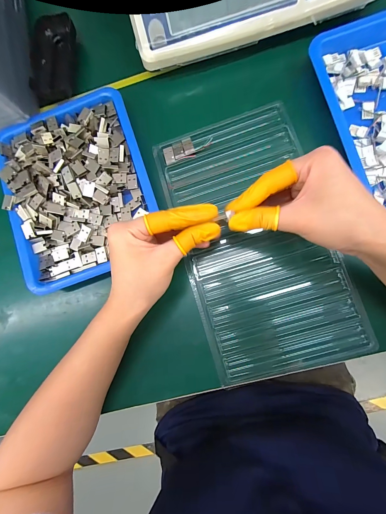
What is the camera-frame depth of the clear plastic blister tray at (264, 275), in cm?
27.3
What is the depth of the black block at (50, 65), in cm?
31.5
